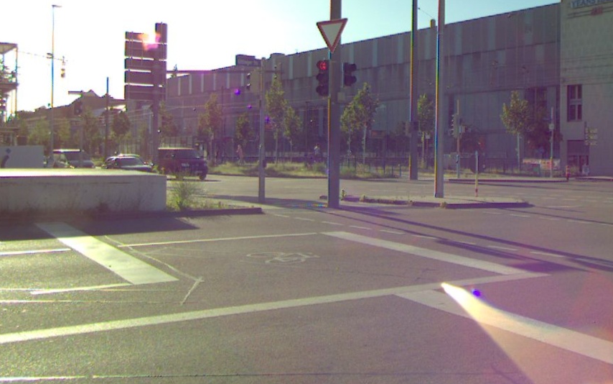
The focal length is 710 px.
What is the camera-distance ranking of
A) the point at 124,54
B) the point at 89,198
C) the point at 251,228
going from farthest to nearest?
the point at 124,54, the point at 89,198, the point at 251,228

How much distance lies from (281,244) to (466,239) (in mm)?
2945

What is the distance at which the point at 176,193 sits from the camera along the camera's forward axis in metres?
14.0

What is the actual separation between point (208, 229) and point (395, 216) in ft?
13.6

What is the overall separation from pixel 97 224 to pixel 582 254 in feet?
23.5

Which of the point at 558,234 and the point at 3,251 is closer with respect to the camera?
the point at 3,251

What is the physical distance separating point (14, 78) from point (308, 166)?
66.1ft

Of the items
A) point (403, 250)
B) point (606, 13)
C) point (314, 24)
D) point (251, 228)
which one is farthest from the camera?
point (606, 13)

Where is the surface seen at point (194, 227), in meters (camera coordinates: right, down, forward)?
(-1.79, 0.53, 11.22)

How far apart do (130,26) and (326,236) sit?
2462cm

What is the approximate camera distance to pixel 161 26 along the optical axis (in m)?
32.8

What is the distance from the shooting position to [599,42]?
69695mm

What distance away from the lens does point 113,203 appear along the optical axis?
13167 millimetres

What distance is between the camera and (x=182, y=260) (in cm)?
861

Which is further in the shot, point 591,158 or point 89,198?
point 591,158

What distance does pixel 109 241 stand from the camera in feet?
32.2

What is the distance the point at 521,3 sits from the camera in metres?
77.0

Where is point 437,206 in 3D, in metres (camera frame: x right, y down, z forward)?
(2.91, 0.30, 15.84)

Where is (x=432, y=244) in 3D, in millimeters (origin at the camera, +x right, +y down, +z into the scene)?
(1780, 706, 10085)

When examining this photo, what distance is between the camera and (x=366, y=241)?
10.2 m

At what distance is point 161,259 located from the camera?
8271 millimetres

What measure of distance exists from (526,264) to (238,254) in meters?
3.53

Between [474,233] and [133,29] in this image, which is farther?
[133,29]
